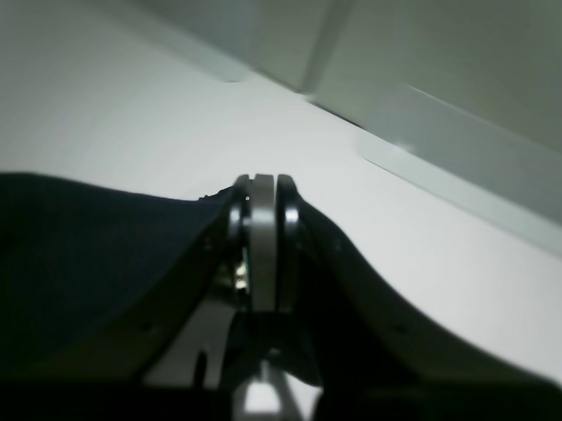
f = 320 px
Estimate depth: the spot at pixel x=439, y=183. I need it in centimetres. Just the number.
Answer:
50.3
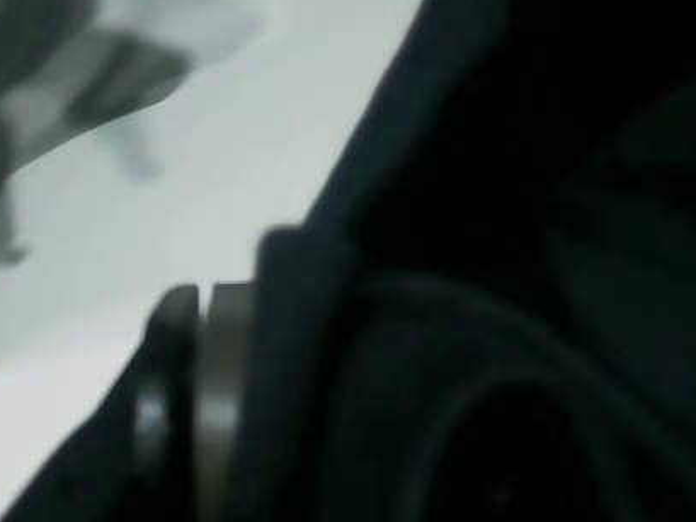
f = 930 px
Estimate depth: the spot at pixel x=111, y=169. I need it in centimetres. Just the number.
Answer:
36.6
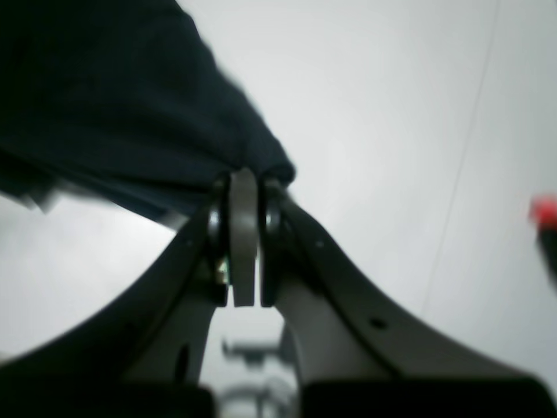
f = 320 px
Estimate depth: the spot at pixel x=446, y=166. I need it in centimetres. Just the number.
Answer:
38.5
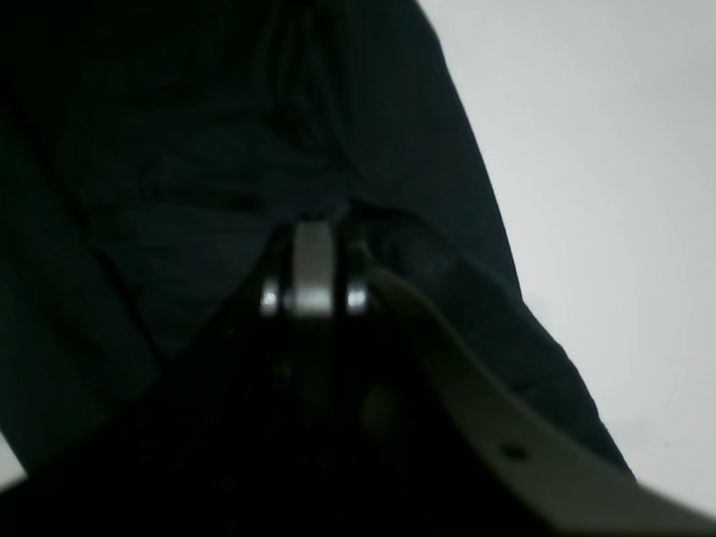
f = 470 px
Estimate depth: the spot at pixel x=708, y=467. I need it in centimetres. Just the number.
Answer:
24.1
